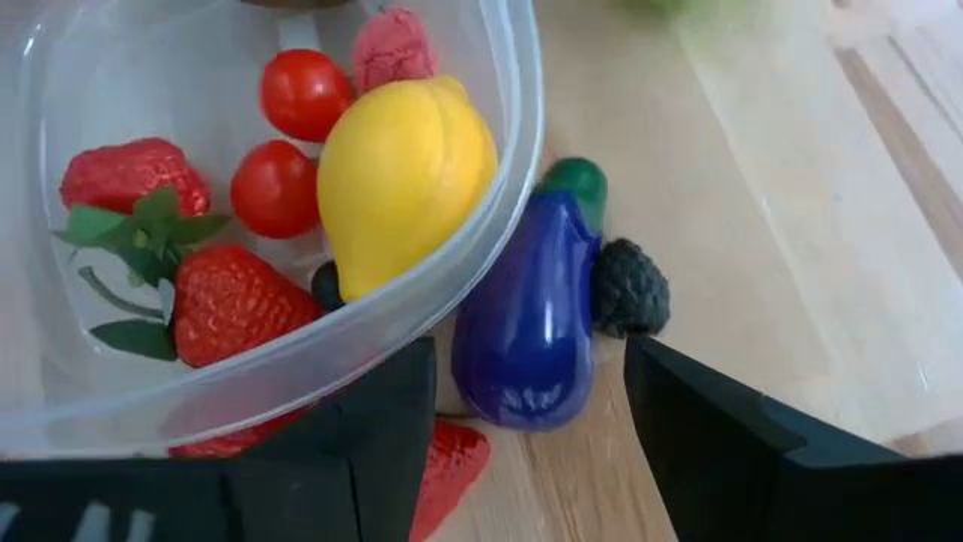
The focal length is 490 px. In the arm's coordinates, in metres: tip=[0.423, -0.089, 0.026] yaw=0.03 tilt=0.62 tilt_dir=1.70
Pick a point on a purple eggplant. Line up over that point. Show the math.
Purple eggplant: at (525, 325)
Going straight down, the gripper lands at: (537, 359)
Error right in the image ≈ -0.003 m
Error up in the image ≈ 0.008 m
Image right, in the arm's axes = (cos(yaw), sin(yaw)) = (cos(0.03), sin(0.03)) = (1.000, 0.030)
Image up, in the arm's axes = (-sin(yaw), cos(yaw)) = (-0.030, 1.000)
Move = error right × image right + error up × image up = -0.003 × (1.000, 0.030) + 0.008 × (-0.030, 1.000) = (-0.003, 0.008) m
Goal = tip + move = (0.423, -0.089) + (-0.003, 0.008) = (0.420, -0.081) m
Distance to move = √((-0.003)² + 0.008²) = 0.009 m
Lined up to begin with (within 0.02 m)? 0.009 < 0.02, so yes
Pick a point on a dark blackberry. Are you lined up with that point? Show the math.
Dark blackberry: at (629, 286)
Going straight down, the gripper lands at: (537, 359)
Error right in the image ≈ 0.024 m
Error up in the image ≈ 0.017 m
Image right, in the arm's axes = (cos(yaw), sin(yaw)) = (cos(0.03), sin(0.03)) = (1.000, 0.030)
Image up, in the arm's axes = (-sin(yaw), cos(yaw)) = (-0.030, 1.000)
Move = error right × image right + error up × image up = 0.024 × (1.000, 0.030) + 0.017 × (-0.030, 1.000) = (0.023, 0.018) m
Goal = tip + move = (0.423, -0.089) + (0.023, 0.018) = (0.446, -0.071) m
Distance to move = √(0.023² + 0.018²) = 0.029 m
Lined up (within 0.02 m)? 0.029 ≥ 0.02, so no
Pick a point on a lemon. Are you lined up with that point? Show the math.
Lemon: at (402, 172)
Going straight down, the gripper lands at: (537, 359)
Error right in the image ≈ -0.028 m
Error up in the image ≈ 0.038 m
Image right, in the arm's axes = (cos(yaw), sin(yaw)) = (cos(0.03), sin(0.03)) = (1.000, 0.030)
Image up, in the arm's axes = (-sin(yaw), cos(yaw)) = (-0.030, 1.000)
Move = error right × image right + error up × image up = -0.028 × (1.000, 0.030) + 0.038 × (-0.030, 1.000) = (-0.029, 0.037) m
Goal = tip + move = (0.423, -0.089) + (-0.029, 0.037) = (0.394, -0.052) m
Distance to move = √((-0.029)² + 0.037²) = 0.047 m
Lined up (within 0.02 m)? 0.047 ≥ 0.02, so no
